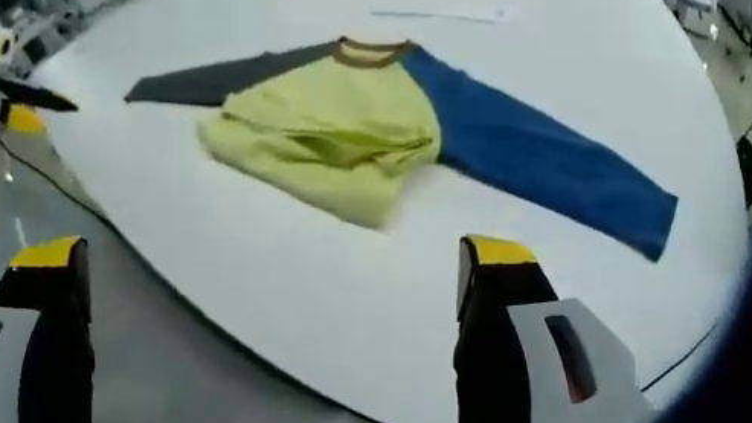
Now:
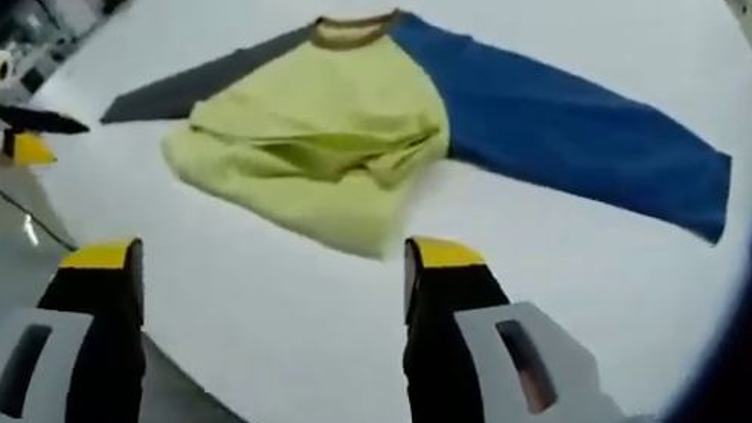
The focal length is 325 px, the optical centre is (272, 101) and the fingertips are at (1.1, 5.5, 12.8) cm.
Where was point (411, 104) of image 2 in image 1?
[413, 118]
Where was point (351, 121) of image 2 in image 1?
[365, 124]
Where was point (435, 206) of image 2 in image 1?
[426, 198]
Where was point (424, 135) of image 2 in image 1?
[421, 142]
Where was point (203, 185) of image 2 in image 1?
[235, 164]
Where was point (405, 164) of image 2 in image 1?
[406, 162]
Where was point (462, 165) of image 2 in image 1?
[449, 170]
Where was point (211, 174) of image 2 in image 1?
[243, 156]
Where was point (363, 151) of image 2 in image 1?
[374, 148]
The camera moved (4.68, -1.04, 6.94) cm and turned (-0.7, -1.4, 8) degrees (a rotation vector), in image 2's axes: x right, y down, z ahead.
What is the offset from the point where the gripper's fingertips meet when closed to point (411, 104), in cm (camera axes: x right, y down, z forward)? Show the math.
Same point in image 1: (413, 118)
Lens distortion: too large to triangulate
Depth ≈ 27.8 cm
Right of the camera ≈ 12.7 cm
Down from the camera ≈ 0.3 cm
Offset = (right, down, depth) - fingertips = (12.7, 0.3, 27.8) - (1.1, 5.5, 12.8) = (11.6, -5.2, 15.0) cm
Is that point where the fingertips would close? no
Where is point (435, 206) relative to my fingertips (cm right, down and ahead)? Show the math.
Same point in image 1: (426, 198)
Lens distortion: too large to triangulate
Depth ≈ 20.6 cm
Right of the camera ≈ 11.9 cm
Down from the camera ≈ 7.7 cm
Offset = (right, down, depth) - fingertips = (11.9, 7.7, 20.6) - (1.1, 5.5, 12.8) = (10.8, 2.2, 7.8) cm
Is that point where the fingertips would close? no
